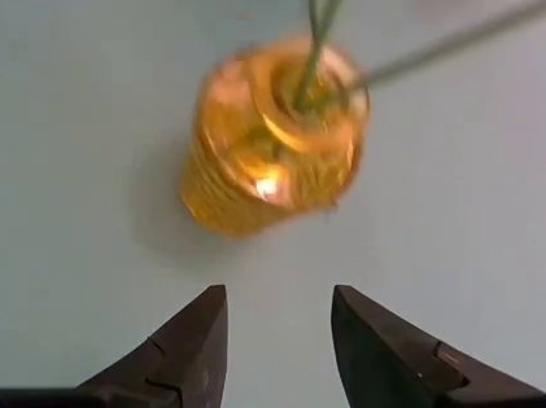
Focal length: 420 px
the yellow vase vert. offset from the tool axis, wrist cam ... Up by 3 cm
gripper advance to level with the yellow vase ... 5 cm
